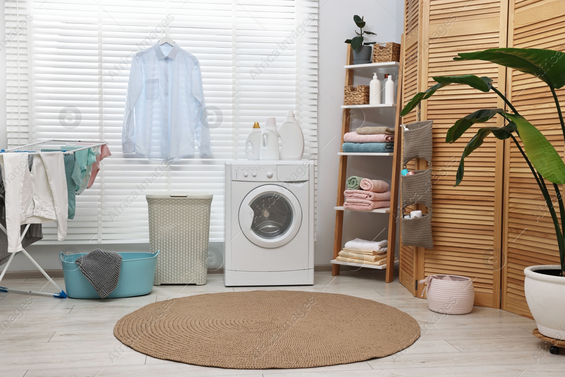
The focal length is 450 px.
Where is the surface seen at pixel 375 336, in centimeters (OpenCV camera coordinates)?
(42, 67, 204)

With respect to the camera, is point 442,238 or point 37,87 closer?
point 442,238

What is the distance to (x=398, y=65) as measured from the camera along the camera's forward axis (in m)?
3.27

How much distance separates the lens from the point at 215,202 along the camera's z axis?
11.1ft

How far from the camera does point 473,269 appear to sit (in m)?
2.57

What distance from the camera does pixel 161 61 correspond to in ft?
10.5

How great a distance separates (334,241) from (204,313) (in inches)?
53.6

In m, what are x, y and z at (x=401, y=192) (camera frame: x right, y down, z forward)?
(0.74, 0.02, 2.85)

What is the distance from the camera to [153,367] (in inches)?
67.8

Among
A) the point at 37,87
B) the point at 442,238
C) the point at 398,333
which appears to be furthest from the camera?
the point at 37,87

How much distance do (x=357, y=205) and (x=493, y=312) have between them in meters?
1.11

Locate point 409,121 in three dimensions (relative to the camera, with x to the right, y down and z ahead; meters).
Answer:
(0.82, -0.43, 2.93)

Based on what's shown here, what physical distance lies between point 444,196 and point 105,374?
1963 mm

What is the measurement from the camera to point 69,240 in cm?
323

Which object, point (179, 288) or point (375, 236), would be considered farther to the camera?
point (375, 236)

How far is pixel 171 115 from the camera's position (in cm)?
315

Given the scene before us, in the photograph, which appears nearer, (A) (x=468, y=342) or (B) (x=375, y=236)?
(A) (x=468, y=342)

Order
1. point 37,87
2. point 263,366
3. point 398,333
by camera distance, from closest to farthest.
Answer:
point 263,366, point 398,333, point 37,87

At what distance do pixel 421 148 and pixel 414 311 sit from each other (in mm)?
928

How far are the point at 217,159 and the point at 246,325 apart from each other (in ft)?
5.02

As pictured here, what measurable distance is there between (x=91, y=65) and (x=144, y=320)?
75.6 inches

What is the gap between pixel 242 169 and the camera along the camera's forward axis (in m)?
2.94

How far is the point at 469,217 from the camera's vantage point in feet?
8.42
